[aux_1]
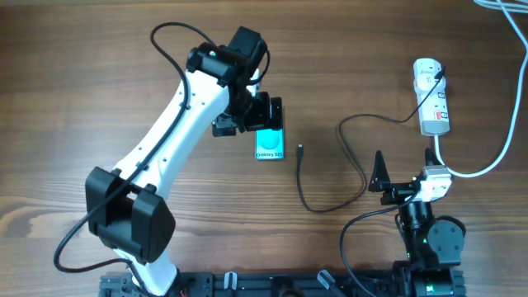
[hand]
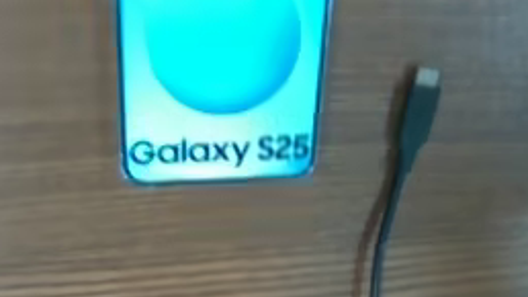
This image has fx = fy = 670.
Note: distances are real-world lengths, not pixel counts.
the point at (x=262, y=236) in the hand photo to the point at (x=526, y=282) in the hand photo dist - 0.13 metres
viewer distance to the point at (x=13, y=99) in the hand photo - 0.22 metres
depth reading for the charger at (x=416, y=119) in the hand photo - 0.26 metres
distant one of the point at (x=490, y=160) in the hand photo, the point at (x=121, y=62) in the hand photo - the point at (x=490, y=160) in the hand photo
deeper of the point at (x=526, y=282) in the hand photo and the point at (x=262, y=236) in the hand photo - the point at (x=526, y=282) in the hand photo
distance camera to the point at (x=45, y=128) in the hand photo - 0.22 metres
